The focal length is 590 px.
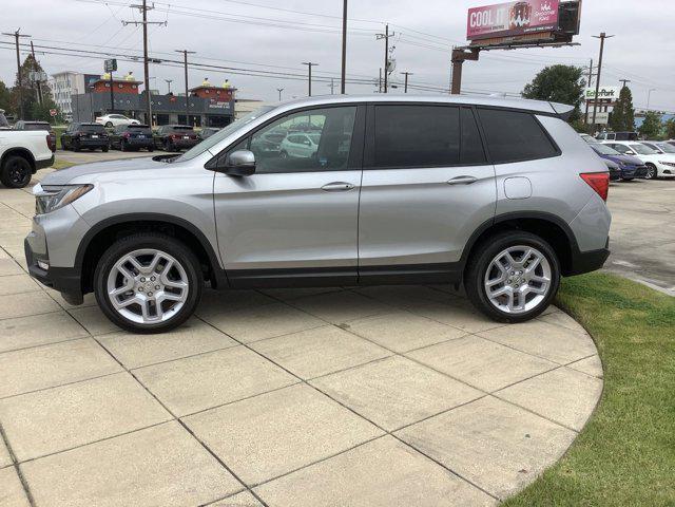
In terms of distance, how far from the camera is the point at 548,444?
10.2 ft

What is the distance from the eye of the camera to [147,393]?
362 centimetres

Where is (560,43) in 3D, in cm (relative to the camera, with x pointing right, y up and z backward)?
(1664, 1562, -4397)

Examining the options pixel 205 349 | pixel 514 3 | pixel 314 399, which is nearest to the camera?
pixel 314 399

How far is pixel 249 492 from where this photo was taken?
2678 millimetres

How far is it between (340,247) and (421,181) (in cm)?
82

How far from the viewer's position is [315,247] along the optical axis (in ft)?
15.0

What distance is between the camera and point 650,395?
11.7 ft

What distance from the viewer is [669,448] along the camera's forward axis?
2.99 meters

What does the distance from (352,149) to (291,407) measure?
209 cm

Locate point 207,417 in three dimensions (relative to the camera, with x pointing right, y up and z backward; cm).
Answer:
(-74, -93, -334)

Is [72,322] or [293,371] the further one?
[72,322]

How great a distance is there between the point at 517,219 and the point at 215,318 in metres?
2.65

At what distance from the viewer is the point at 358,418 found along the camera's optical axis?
3354 mm

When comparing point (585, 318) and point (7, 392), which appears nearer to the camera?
point (7, 392)

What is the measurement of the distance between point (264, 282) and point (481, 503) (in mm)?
2472

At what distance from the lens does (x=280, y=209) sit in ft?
14.6

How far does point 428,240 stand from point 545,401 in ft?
5.25

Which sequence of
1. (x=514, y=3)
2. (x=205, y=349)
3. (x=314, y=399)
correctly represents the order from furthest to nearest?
(x=514, y=3) > (x=205, y=349) > (x=314, y=399)

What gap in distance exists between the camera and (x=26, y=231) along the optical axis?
873 cm

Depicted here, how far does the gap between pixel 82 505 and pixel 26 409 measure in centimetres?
109

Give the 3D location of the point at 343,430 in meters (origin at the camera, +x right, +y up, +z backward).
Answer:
(0.03, -0.97, -3.22)
